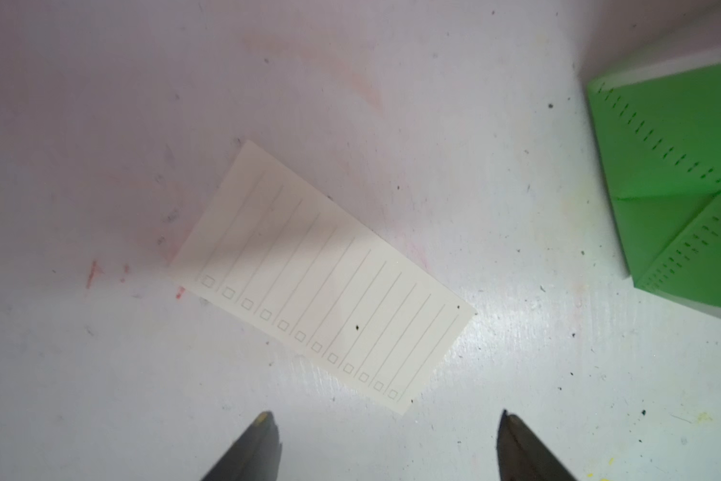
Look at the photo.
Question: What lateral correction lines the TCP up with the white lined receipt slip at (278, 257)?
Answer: Left by 51 millimetres

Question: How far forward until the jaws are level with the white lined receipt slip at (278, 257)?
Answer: 74 millimetres

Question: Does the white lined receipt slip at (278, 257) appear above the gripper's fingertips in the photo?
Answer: Yes

